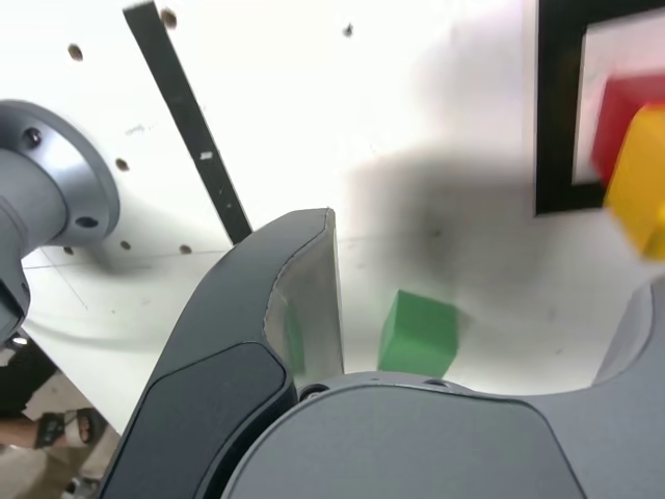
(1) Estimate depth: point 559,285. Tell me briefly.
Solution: The depth is 24 cm.
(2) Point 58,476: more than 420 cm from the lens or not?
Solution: No.
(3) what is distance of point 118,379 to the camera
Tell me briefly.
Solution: The depth is 43 cm.
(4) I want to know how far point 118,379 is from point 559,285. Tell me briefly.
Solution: ~42 cm
